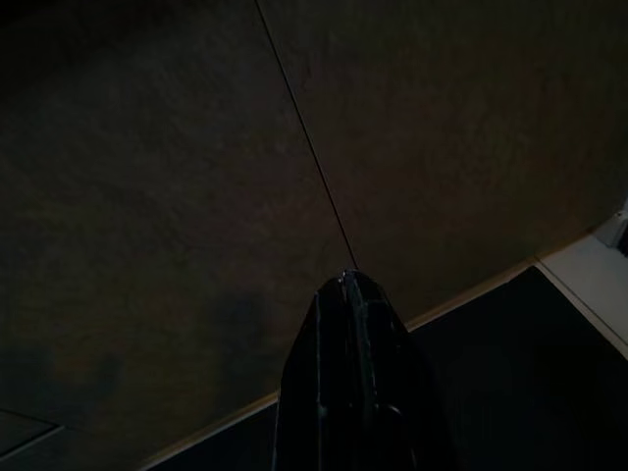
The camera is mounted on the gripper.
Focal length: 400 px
Depth comparison of pixel (191, 218) and pixel (194, 31): the farther is pixel (191, 218).
Relative to the camera, pixel (40, 304) sits at a depth of 15 in.
Between pixel (388, 190) and pixel (59, 275), the one that comes first in depth is pixel (59, 275).
